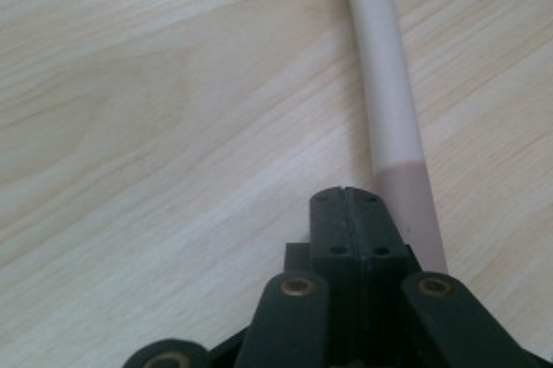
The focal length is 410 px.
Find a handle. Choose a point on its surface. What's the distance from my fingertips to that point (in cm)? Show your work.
Where the fingertips would meet: at (339, 223), depth ~ 11.4 cm
Handle: at (389, 113), depth ~ 10.6 cm
Ahead = object depth - fingertip depth = 10.6 - 11.4 = -0.8 cm
Right of the fingertips ~ 1.3 cm
Down from the fingertips ~ -2.9 cm
Straight-line distance = sqrt(ahead**2 + right**2 + down**2) = sqrt((-0.8)**2 + 1.3**2 + (-2.9)**2) = 3.3 cm
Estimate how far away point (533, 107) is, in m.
0.140
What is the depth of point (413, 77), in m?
0.140
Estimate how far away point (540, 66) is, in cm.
14.6
